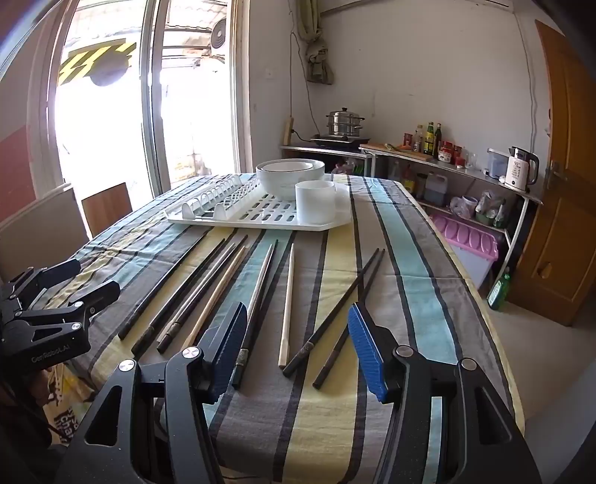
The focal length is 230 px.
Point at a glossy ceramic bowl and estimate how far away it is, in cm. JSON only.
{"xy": [278, 182], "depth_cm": 44.8}
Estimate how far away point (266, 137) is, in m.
1.530
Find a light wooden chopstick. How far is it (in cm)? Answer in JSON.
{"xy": [284, 347], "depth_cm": 19.2}
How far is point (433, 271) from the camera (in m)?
0.282
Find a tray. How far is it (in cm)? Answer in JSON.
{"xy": [263, 210], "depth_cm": 45.2}
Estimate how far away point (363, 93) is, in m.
1.492
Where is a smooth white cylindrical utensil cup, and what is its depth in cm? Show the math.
Pixel: (315, 195)
Endpoints: (295, 202), (335, 202)
Size in the image = 335 - 295 = 40 px
True size ≈ 6.5 cm
Distance = focal length × true size / size in the image = 230 × 6.5 / 40 = 37.4 cm
